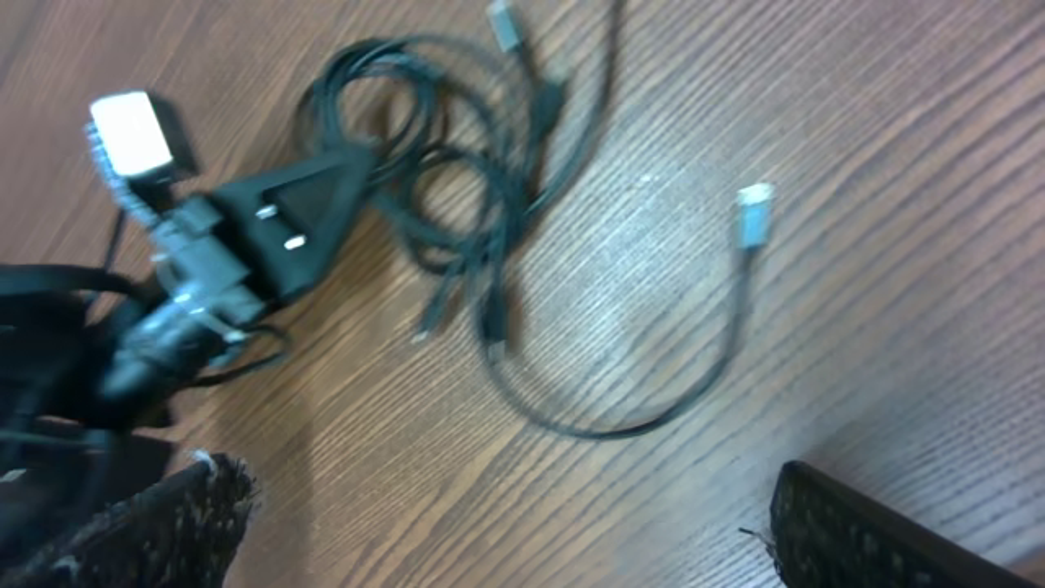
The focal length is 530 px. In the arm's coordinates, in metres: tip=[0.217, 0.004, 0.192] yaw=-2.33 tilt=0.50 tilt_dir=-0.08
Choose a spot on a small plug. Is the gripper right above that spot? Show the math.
Small plug: at (756, 195)
Where the gripper would land: (641, 341)
Gap right in the image ≈ 0.055 m
Gap up in the image ≈ 0.077 m
Image right, in the arm's axes = (cos(yaw), sin(yaw)) = (cos(-2.33), sin(-2.33)) = (-0.688, -0.725)
Image up, in the arm's axes = (-sin(yaw), cos(yaw)) = (0.725, -0.688)
Move = gap right × image right + gap up × image up = 0.055 × (-0.688, -0.725) + 0.077 × (0.725, -0.688) = (0.018, -0.093) m
Target = tip + move = (0.217, 0.004) + (0.018, -0.093) = (0.235, -0.089) m
Distance to move = √(0.018² + (-0.093)²) = 0.095 m
Lined up (within 0.02 m)? 0.095 ≥ 0.02, so no
